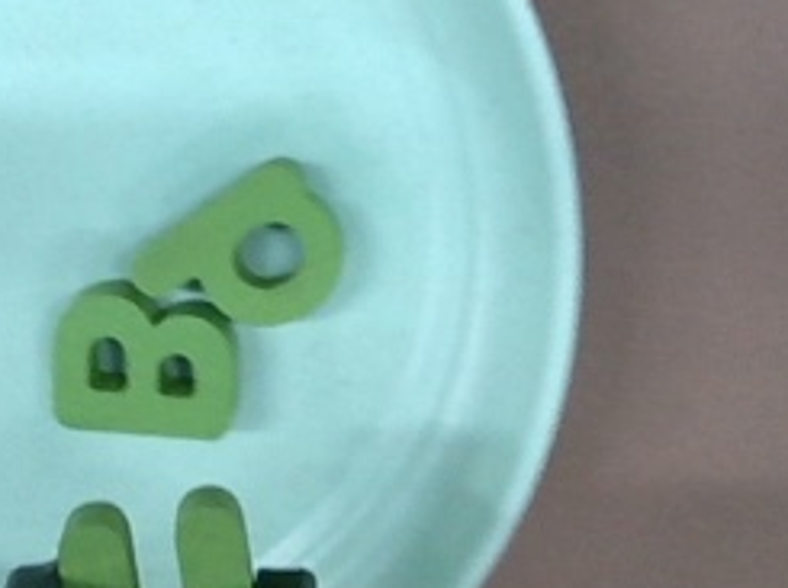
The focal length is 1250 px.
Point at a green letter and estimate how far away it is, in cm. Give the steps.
Pixel: (197, 252)
Edge pixels: (205, 207), (285, 319)
Span in pixels = √((285 - 205)² + (319 - 207)²) = 138 px
Physical span ≈ 2.3 cm
Distance from the camera = focal length × physical span / span in pixels = 1250 × 2.3 / 138 = 20.8 cm
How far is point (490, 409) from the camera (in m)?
0.20
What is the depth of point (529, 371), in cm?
18.9
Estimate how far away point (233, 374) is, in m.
0.20
